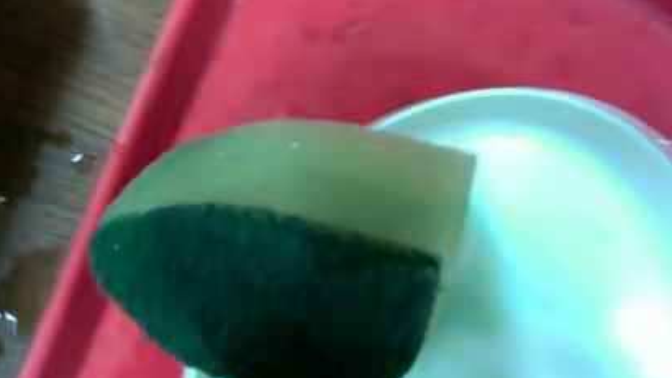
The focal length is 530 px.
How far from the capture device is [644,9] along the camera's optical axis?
184 mm

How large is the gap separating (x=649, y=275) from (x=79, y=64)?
198 mm

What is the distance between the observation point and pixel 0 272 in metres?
0.14

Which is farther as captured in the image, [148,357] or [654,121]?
[654,121]

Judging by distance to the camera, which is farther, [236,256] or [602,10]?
[602,10]

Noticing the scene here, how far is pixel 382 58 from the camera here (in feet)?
0.53

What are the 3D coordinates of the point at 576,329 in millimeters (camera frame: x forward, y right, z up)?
(189, 84, -50)

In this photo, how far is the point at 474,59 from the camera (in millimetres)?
169

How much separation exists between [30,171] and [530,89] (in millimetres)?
151

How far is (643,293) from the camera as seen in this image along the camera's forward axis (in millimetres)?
193

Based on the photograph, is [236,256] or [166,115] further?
[166,115]

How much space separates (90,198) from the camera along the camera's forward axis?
142mm

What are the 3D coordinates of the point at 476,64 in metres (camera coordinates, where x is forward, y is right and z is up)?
(0.169, 0.043, 0.038)

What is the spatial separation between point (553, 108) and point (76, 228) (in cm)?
14.5

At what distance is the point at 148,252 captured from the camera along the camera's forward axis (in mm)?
74

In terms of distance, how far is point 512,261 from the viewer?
17.8 centimetres

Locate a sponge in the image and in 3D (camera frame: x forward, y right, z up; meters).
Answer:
(272, 261), at (0.067, -0.008, -0.009)

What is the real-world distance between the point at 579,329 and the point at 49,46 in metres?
0.19
